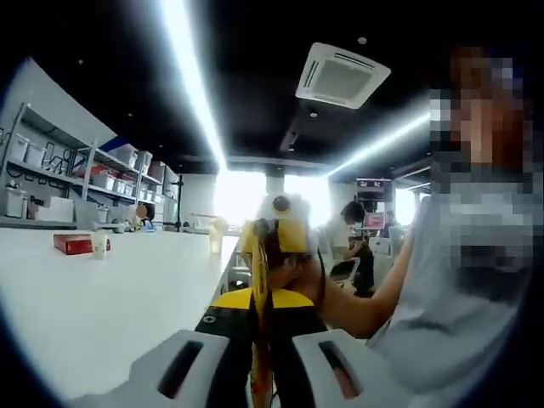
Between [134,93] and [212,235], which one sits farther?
[134,93]

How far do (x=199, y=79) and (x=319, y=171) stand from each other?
4.230m

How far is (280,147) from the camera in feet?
13.413

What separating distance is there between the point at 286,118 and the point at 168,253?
292.8 centimetres

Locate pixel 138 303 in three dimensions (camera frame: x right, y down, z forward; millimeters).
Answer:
(-239, 179, 230)

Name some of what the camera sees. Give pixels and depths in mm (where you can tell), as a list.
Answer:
- yellow coffee pouch [259,314]: 92 mm
- white table [93,297]
- red box [70,244]
- cup [99,245]

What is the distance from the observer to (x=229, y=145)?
408.0 cm

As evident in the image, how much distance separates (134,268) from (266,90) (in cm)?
260.6

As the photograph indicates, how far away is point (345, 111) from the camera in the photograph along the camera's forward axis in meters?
2.474

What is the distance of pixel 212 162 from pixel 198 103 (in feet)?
9.211

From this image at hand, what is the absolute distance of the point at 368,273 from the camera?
1.755m

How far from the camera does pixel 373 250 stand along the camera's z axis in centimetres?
196.0

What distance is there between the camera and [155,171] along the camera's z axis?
3.947 meters

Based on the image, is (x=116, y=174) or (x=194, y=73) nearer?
(x=194, y=73)

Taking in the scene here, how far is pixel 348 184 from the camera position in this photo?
18.075 ft

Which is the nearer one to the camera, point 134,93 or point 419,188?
point 134,93

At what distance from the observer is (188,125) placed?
3.028m

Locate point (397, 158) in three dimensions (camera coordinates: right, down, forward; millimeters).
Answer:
(3468, -1295, 3810)
